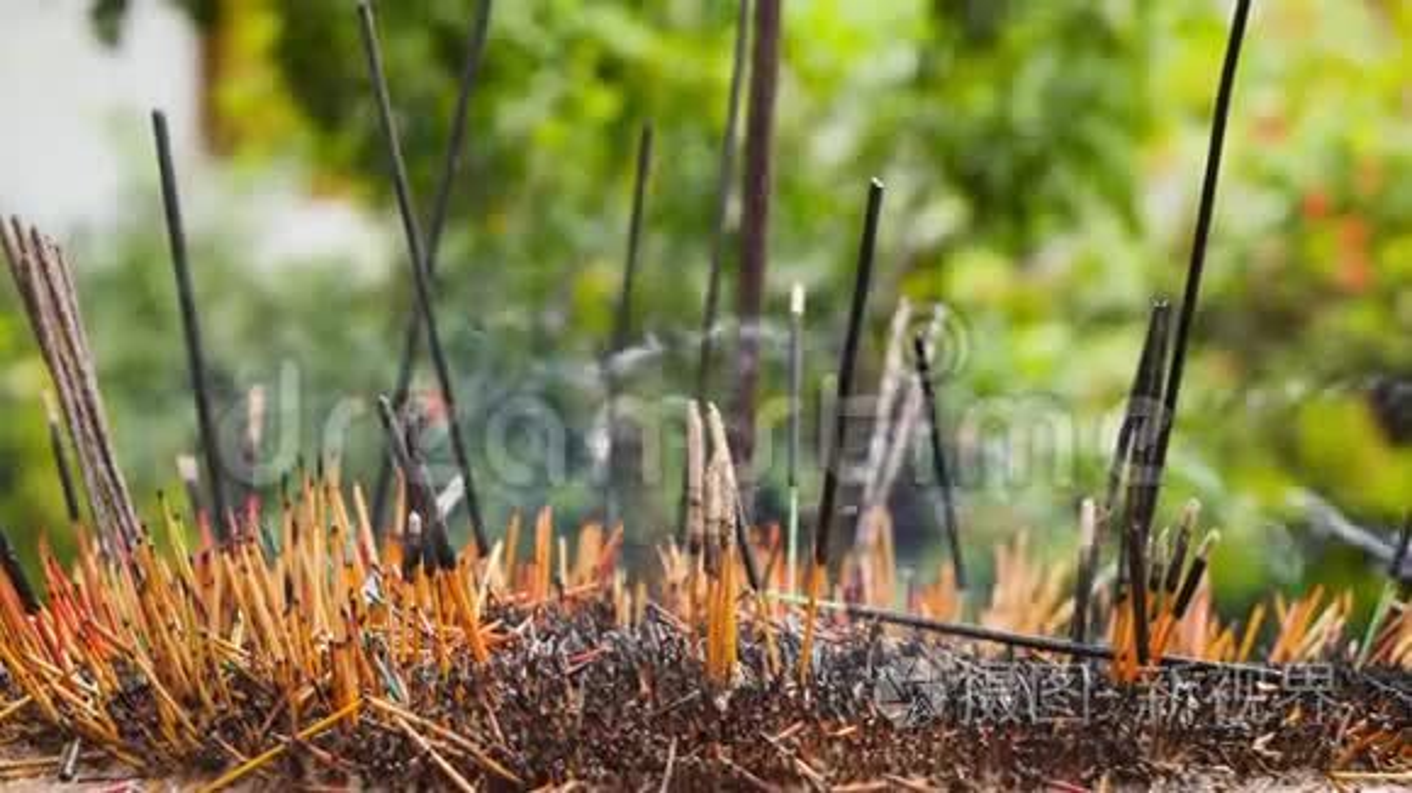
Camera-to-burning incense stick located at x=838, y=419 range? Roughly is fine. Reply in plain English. 68 cm, roughly.
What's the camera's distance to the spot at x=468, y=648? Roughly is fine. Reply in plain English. Around 64 cm.
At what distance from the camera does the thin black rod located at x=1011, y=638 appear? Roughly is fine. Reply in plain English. About 63 cm from the camera.
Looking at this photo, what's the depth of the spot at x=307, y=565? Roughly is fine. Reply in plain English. It's 64 cm away.
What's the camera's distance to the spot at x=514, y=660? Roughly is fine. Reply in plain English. The spot at x=514, y=660 sits about 64 cm away.
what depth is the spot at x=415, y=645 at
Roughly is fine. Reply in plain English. I'd estimate 63 cm.
